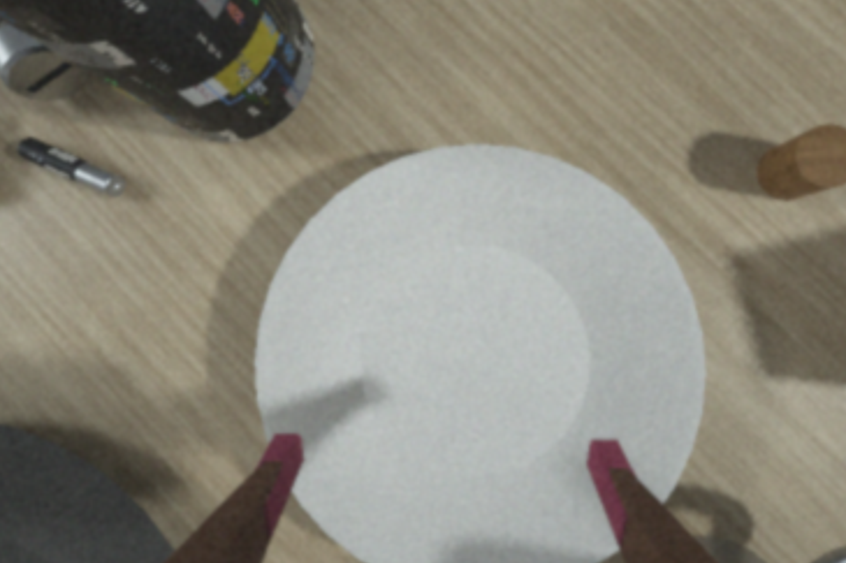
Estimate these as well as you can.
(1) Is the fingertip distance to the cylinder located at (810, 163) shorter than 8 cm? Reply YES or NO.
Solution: NO
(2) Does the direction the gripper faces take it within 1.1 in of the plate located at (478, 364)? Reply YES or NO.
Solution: YES
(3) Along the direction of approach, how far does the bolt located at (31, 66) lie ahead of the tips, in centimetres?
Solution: 9.0
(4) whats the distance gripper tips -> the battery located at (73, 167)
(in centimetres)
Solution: 19.3
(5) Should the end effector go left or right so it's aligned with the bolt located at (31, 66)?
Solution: left
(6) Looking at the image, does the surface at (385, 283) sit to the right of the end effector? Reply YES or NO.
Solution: NO
